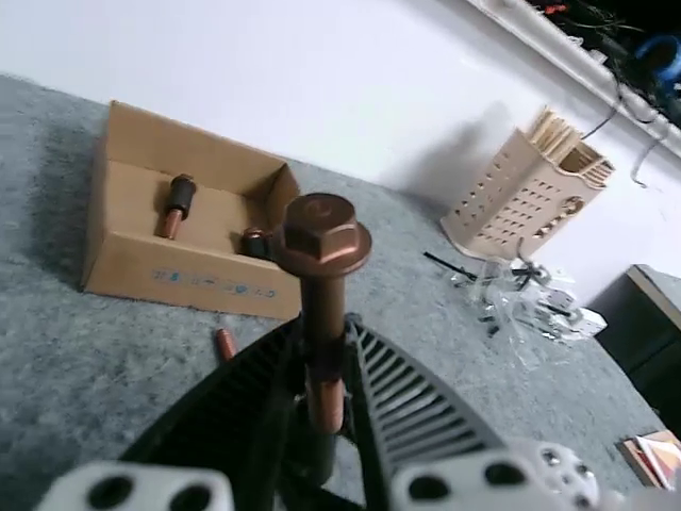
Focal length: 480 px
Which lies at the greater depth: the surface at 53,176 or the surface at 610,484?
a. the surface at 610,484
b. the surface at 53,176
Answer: a
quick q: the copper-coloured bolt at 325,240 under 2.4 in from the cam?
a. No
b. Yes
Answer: a
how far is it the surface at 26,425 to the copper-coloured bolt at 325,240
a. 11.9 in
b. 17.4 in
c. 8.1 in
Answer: c
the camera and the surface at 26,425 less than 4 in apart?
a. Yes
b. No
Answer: b
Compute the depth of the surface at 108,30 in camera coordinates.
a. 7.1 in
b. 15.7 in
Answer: b
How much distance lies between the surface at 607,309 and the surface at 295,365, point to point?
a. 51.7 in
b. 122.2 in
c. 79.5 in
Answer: a
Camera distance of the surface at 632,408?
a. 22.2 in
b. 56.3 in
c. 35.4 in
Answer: a
